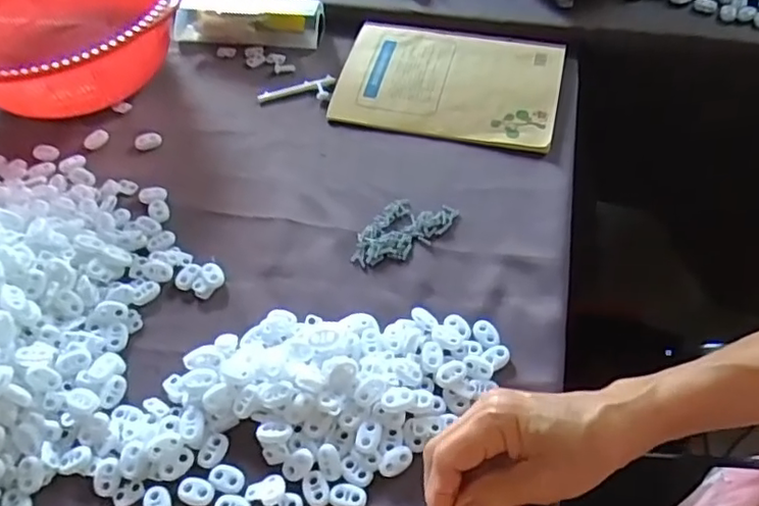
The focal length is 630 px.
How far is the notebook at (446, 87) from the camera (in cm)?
60.5
